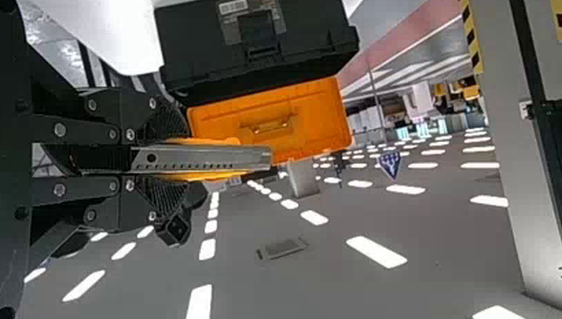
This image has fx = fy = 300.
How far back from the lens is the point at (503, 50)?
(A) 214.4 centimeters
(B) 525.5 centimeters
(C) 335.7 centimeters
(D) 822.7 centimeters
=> A
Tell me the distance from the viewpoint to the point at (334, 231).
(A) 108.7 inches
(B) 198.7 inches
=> B
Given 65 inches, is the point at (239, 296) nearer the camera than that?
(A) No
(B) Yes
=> A
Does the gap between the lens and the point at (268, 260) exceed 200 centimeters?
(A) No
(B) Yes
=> B
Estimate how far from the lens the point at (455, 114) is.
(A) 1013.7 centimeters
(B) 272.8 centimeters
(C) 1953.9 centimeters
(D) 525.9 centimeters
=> A
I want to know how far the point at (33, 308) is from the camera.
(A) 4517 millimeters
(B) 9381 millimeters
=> A
